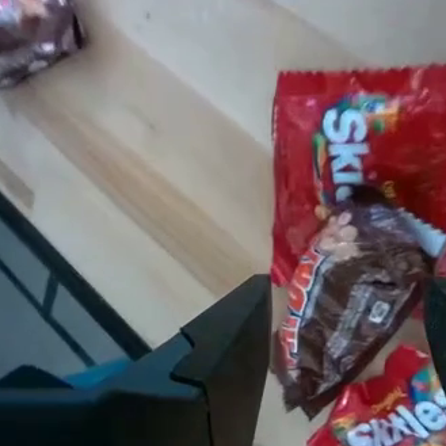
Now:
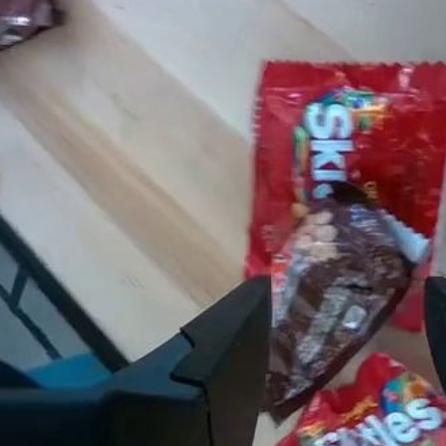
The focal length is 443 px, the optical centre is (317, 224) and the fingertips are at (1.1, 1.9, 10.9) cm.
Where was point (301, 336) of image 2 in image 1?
[330, 332]
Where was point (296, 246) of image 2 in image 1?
[320, 247]
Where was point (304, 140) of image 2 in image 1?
[322, 145]
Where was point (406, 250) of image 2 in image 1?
[425, 245]
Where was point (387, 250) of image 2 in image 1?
[407, 246]
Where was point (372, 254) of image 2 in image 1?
[392, 251]
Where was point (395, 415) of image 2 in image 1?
[424, 404]
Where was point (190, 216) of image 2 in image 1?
[216, 222]
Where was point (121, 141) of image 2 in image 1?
[145, 154]
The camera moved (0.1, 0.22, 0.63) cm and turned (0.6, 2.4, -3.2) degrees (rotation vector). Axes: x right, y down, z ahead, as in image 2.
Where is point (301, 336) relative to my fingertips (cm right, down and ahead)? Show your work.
Match in image 1: (330, 332)
Lens distortion: small
Corrected for the turn = (330, 332) rotated by (-0.6, -2.4, 3.2) degrees = (305, 337)
Disparity in x = 305 - 301 = 4 px, too small to triangulate
Depth ≈ 14.7 cm
Right of the camera = (x - centre x) · depth / focal length = (301 - 317) · 14.7 / 443 = -0.5 cm
Down from the camera = (y - centre y) · depth / focal length = (336 - 224) · 14.7 / 443 = 3.7 cm
Offset = (right, down, depth) - fingertips = (-0.5, 3.7, 14.7) - (1.1, 1.9, 10.9) = (-1.6, 1.8, 3.8) cm
Would the fingertips close on that exact spot? no
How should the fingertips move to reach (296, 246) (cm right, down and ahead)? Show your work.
Match in image 1: (320, 247)
Lens distortion: small
Corrected for the turn = (320, 247) rotated by (-0.6, -2.4, 3.2) degrees = (300, 251)
Disparity in y = 251 - 246 = 5 px, too small to triangulate
Depth ≈ 13.6 cm
Right of the camera = (x - centre x) · depth / focal length = (296 - 317) · 13.6 / 443 = -0.6 cm
Down from the camera = (y - centre y) · depth / focal length = (246 - 224) · 13.6 / 443 = 0.7 cm
Offset = (right, down, depth) - fingertips = (-0.6, 0.7, 13.6) - (1.1, 1.9, 10.9) = (-1.7, -1.2, 2.7) cm
Would the fingertips close on that exact spot? no
